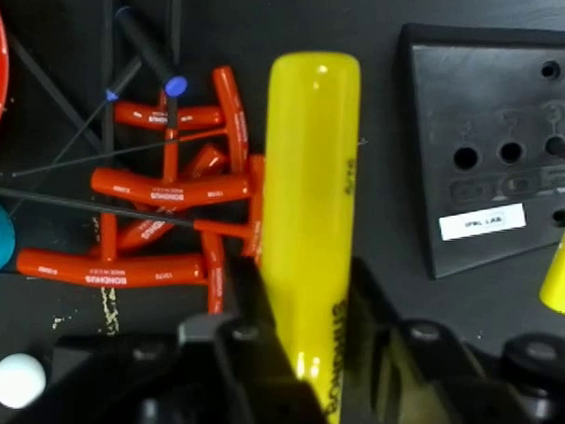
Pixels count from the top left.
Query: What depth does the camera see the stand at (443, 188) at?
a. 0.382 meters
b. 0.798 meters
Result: a
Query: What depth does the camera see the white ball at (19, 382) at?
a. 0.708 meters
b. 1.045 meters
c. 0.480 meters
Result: c
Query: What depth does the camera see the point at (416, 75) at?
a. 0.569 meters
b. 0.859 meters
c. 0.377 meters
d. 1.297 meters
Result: c
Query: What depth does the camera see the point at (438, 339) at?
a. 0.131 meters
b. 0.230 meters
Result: a
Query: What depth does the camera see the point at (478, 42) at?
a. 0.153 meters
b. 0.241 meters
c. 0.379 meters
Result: c
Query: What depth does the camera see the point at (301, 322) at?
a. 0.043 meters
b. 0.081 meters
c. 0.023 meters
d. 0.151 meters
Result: d
